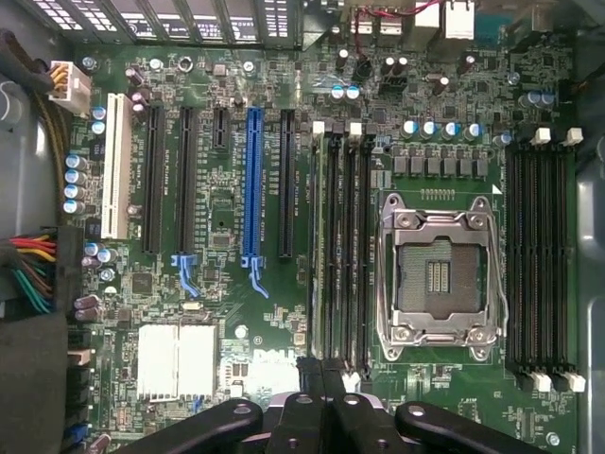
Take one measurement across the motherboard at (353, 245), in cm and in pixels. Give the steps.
True span: about 30.5 cm
Opposite edges: (87, 249), (573, 243)
Span in pixels = sqrt((573 - 87)^2 + (249 - 243)^2) = 486 px
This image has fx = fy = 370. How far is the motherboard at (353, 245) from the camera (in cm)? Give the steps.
Depth = focal length * true span / span in pixels = 370 * 30.5 / 486 = 23.2 cm
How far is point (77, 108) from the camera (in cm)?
22.2
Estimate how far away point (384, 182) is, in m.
0.24
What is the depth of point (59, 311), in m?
0.20
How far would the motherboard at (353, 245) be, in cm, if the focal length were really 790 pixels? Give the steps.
Depth = focal length * true span / span in pixels = 790 * 30.5 / 486 = 49.6 cm
